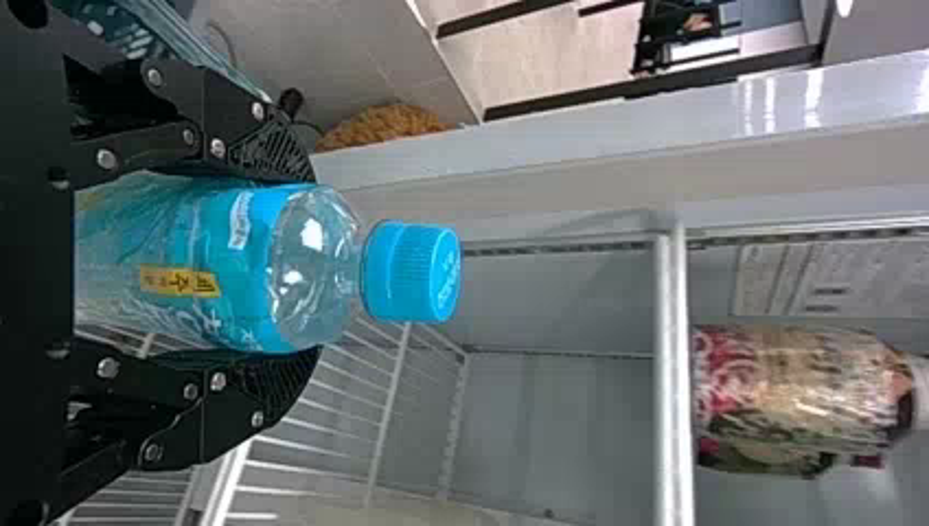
Is the cap @ x=410, y=264 too wide for the robot's fingers, which open to 5cm? Reply YES or NO.
Answer:
NO
Someone wants to drag the blue-capped bottle to the cap @ x=410, y=264. Do they drag it right or left in the picture?
Answer:
Right
